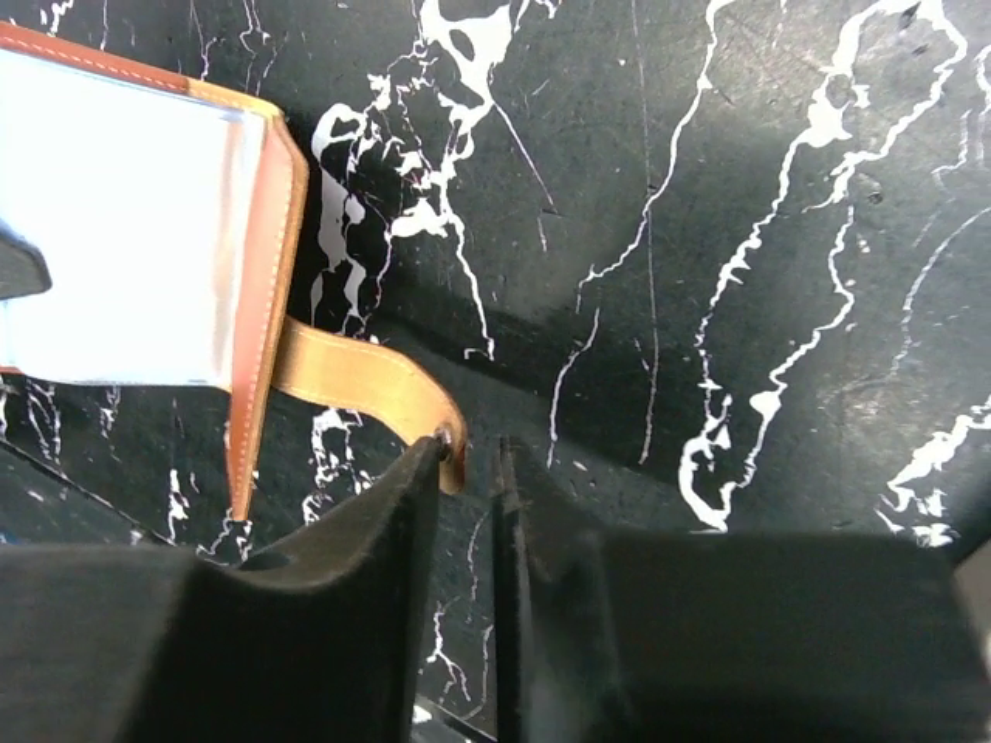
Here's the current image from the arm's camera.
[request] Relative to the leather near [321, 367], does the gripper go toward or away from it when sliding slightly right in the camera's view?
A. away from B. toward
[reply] A.
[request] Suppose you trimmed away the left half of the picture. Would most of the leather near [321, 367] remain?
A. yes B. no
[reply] B.
